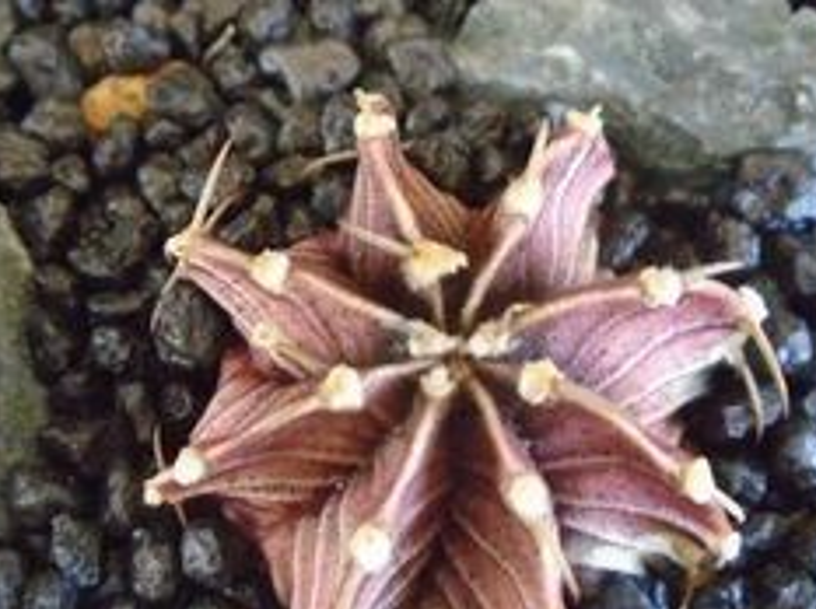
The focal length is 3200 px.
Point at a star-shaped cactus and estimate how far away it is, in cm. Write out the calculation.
Location: (457, 411)
Endpoints: (148, 488), (772, 362)
Size in the image = sqrt((772 - 148)**2 + (488 - 362)**2) = 637 px
True size ~ 4.6 cm
Distance from the camera = focal length * true size / size in the image = 3200 * 4.6 / 637 = 23.1 cm
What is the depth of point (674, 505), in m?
0.23
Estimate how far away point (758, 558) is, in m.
0.24
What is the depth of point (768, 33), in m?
0.27
